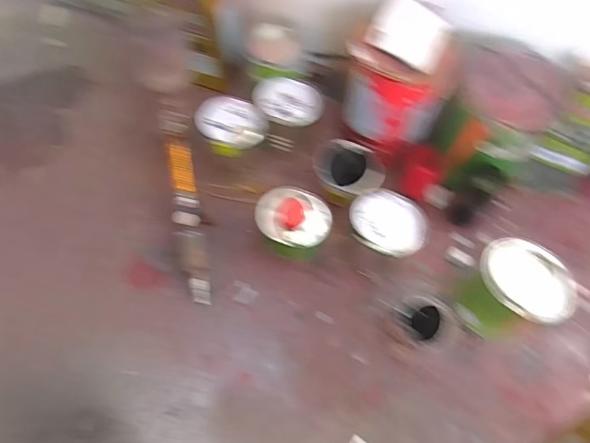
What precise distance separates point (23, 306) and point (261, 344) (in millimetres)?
369

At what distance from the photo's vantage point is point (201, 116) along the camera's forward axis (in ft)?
2.390

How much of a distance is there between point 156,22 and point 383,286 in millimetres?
551

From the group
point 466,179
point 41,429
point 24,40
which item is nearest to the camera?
point 41,429

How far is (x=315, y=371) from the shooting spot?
65.7cm

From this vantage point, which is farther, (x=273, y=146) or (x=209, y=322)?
(x=273, y=146)

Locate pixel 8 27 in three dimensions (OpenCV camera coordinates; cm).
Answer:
(-66.8, -45.0, 101.1)

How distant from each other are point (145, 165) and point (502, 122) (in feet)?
1.974

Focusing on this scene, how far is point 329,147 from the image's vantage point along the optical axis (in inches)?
29.65

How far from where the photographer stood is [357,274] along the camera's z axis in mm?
725

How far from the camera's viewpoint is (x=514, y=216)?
31.65 inches

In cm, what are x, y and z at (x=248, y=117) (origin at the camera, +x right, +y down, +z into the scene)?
(-7.9, -17.6, 73.6)

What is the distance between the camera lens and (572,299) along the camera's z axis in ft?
1.905

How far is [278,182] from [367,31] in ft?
0.977

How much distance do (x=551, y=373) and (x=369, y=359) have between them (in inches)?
11.00

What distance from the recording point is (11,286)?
2.200 ft

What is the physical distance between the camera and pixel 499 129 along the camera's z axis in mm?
639

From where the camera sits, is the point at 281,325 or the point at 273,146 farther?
the point at 273,146

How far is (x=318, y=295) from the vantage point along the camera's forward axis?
2.317 ft

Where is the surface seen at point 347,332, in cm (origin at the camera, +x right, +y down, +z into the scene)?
(8.2, 17.4, 68.2)

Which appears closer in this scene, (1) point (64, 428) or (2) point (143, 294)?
(1) point (64, 428)

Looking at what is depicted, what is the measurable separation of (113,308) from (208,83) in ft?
1.403

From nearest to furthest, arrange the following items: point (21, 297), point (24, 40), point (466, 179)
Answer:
point (21, 297) < point (466, 179) < point (24, 40)
